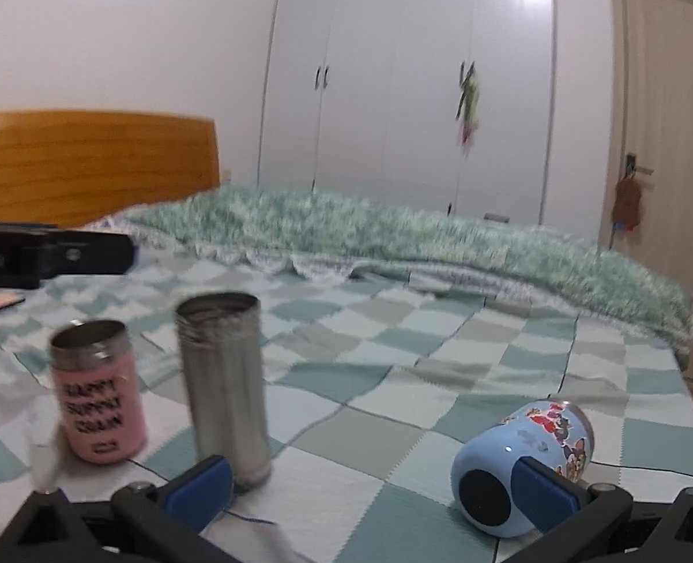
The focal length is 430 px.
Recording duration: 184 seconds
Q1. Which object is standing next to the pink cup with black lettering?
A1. A plain, silver-coloured metal cup is standing next to the pink cup.

Q2. What is the depth value of the checked bedspread at 418,404? A rough figure will do. Don't use digits.
A2. eighteen inches

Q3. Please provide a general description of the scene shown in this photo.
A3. The photo shows a bedroom in which three cups rest on a bed covered with a green, grey and white checked cloth. Two of the cups stand upright, while a blue one lies on its side. A wooden headboard, a rumpled green cover, white wardrobe doors and a door with a handle are visible in the background.

Q4. Can you measure the pink cup at 98,389 to the checked bedspread at 418,404? A rough figure will do. Don't use digits.
A4. thirteen inches

Q5. Now find how far the surface at 365,96 is from the surface at 541,26. A rough figure will do. Don't use digits.
A5. forty-one inches

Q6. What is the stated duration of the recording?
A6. 184 seconds

Q7. depth check: the pink cup at 98,389 vs the surface at 161,36, which is farther
A7. the surface at 161,36

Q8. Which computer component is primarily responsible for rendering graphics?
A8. The graphics processing unit (GPU)

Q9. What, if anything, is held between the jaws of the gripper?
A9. The gripper's jaws are spread apart and are not holding anything between them.

